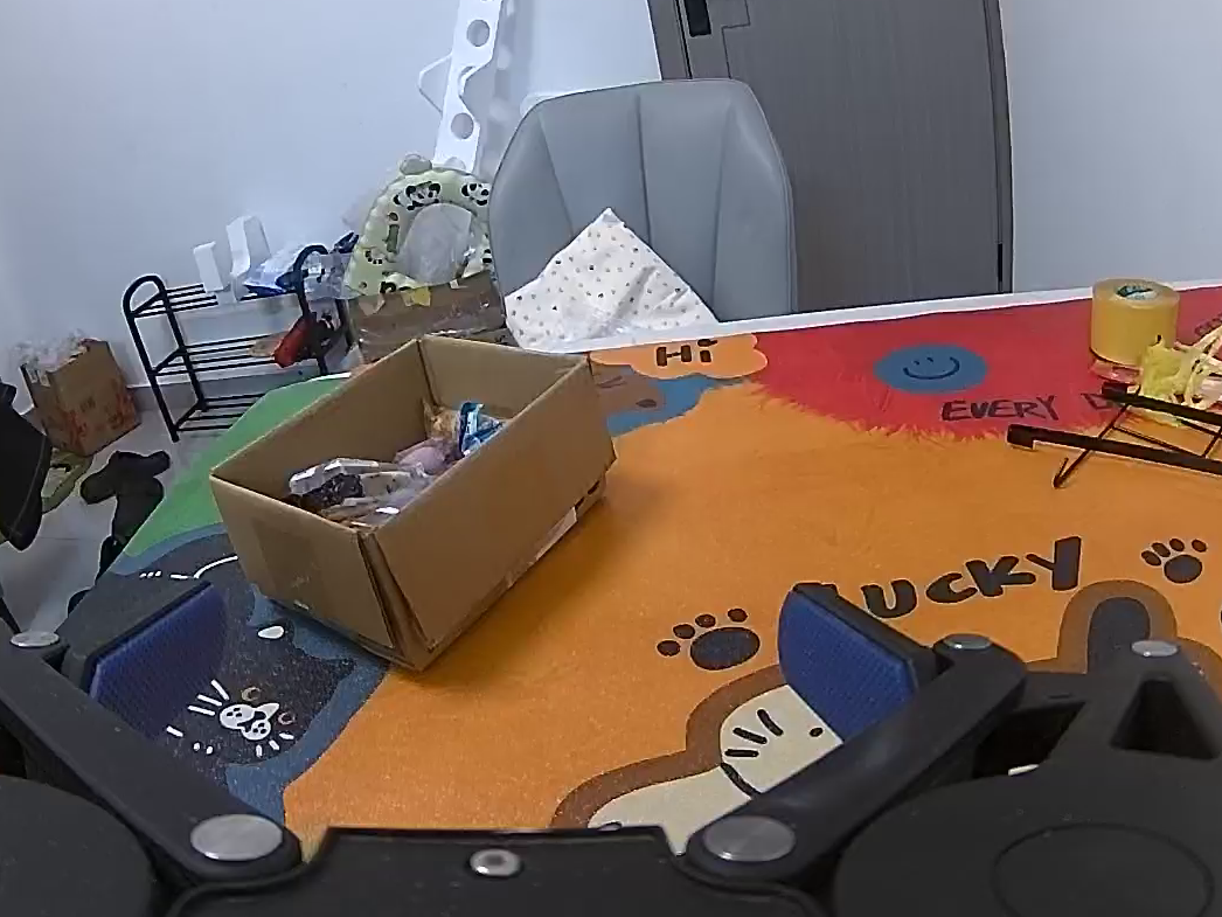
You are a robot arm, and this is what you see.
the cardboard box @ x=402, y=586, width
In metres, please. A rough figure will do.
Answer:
0.24 m
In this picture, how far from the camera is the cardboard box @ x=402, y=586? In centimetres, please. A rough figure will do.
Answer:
44 cm
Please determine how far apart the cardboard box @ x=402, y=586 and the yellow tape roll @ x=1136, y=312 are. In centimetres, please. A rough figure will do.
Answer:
58 cm
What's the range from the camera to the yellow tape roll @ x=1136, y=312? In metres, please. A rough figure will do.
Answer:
0.55 m
